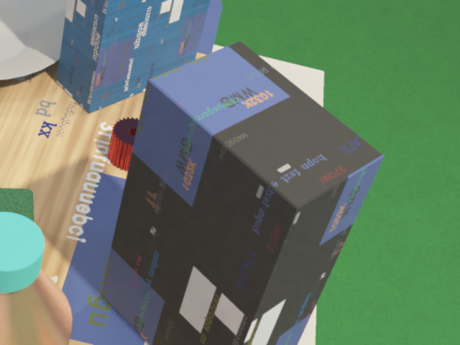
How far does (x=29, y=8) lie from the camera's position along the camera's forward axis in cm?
73.7

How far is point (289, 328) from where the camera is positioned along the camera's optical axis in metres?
0.529

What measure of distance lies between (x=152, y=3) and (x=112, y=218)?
14.6 cm

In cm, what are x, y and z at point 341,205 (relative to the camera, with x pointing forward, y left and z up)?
(46.0, -5.2, -1.6)

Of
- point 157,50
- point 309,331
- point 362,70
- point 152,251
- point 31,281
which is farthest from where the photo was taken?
point 362,70

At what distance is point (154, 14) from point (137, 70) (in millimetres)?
47

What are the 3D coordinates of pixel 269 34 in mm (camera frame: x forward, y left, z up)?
(1885, -76, 264)

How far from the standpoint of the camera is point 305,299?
0.516 metres

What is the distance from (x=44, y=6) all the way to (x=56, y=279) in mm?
252

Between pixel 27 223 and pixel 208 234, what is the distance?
113 mm

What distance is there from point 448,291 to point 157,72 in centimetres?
92.4

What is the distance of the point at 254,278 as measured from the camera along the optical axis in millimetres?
461

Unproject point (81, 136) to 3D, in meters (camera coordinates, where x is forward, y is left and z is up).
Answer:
(0.662, 0.100, 0.024)

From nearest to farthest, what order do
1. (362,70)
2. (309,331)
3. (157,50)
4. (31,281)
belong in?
(31,281) → (309,331) → (157,50) → (362,70)

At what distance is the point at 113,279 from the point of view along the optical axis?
21.80 inches

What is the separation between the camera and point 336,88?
1.810 meters

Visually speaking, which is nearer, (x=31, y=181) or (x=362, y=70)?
(x=31, y=181)

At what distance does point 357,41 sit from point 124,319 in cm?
145.0

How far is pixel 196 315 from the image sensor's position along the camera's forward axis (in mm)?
508

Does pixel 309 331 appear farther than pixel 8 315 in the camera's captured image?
Yes

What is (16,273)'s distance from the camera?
0.369 metres

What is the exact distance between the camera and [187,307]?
511 mm
